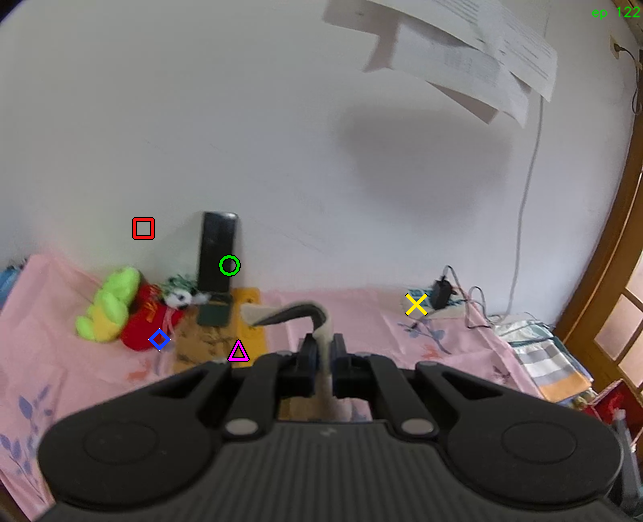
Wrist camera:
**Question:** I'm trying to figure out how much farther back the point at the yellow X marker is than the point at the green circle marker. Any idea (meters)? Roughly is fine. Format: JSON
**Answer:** {"answer_m": 0.13}

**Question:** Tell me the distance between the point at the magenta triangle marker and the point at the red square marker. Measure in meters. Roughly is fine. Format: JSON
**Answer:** {"answer_m": 0.34}

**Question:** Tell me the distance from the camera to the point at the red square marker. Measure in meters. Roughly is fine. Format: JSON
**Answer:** {"answer_m": 0.56}

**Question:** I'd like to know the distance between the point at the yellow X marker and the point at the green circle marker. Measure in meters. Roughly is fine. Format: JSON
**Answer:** {"answer_m": 0.45}

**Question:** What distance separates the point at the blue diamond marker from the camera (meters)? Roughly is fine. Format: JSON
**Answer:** {"answer_m": 0.51}

